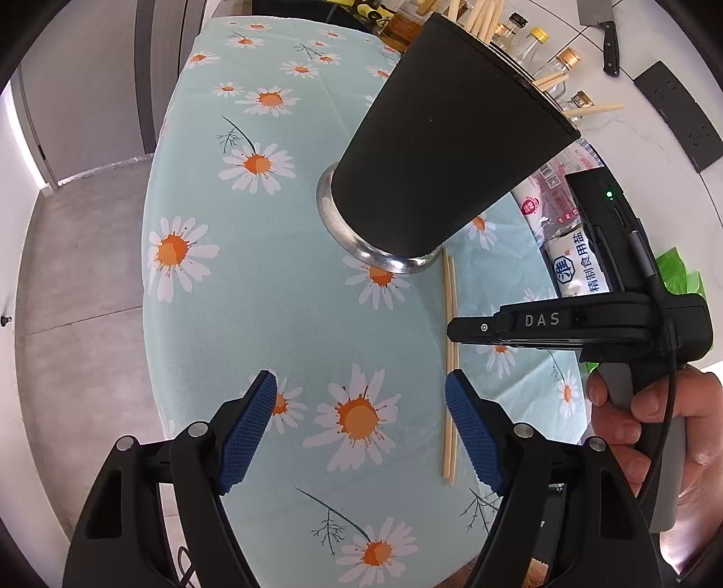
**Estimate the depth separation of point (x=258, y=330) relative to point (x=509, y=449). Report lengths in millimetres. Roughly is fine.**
91

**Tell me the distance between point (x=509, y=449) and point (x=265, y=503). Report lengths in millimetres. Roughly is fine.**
136

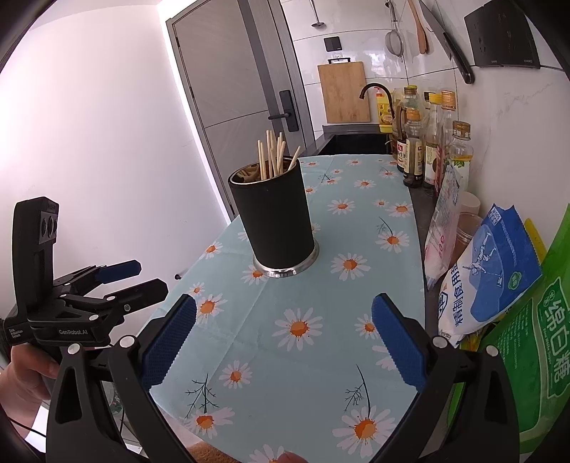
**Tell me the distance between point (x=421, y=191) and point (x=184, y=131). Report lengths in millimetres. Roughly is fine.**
1674

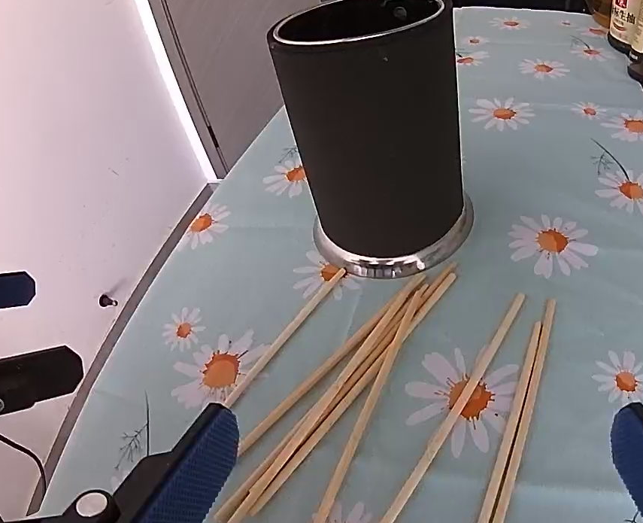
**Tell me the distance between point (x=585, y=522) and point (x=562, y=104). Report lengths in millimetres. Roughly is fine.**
397

